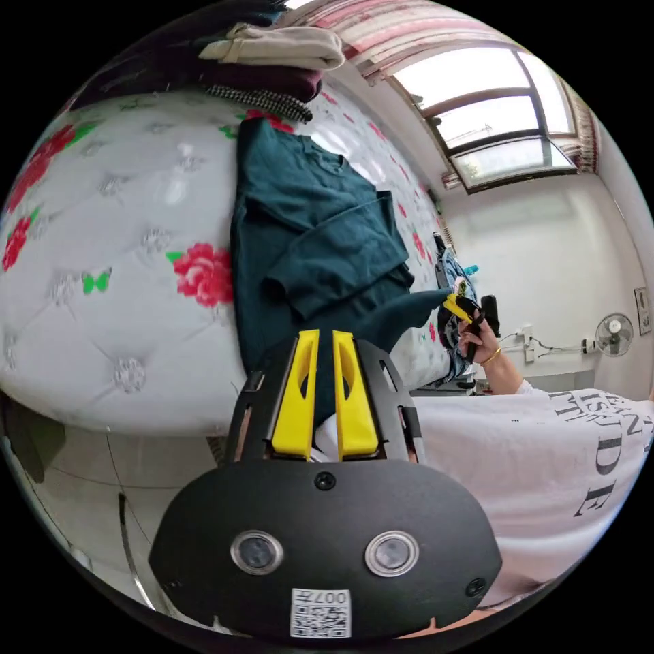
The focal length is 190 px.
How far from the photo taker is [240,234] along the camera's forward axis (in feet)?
0.707

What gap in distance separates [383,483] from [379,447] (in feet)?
0.059

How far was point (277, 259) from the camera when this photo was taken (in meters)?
0.261

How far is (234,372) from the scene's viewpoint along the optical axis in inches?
8.06

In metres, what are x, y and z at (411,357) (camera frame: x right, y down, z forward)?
(0.220, 0.069, 0.499)

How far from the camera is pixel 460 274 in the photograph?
976 mm

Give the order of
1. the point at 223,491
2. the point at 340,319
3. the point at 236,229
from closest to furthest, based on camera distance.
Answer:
1. the point at 223,491
2. the point at 236,229
3. the point at 340,319

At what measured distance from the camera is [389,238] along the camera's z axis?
471 mm

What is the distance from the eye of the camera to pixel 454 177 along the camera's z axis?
107.1 centimetres

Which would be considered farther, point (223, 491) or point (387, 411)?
point (387, 411)

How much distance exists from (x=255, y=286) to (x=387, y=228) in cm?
44.0

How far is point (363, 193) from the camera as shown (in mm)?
449

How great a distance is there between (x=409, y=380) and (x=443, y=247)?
36.98 inches

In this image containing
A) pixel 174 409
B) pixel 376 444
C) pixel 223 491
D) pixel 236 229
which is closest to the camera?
pixel 223 491

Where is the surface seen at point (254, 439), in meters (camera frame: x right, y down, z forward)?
(-0.028, 0.039, 0.061)

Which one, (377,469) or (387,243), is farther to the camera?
(387,243)

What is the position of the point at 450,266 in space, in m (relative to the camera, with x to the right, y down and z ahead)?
(0.680, -0.376, 0.932)

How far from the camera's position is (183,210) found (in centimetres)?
17.5

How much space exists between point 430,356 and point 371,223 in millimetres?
470

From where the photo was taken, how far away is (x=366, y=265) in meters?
0.377

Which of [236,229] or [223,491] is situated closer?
[223,491]

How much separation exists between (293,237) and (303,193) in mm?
105

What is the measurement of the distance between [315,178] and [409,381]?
549 mm
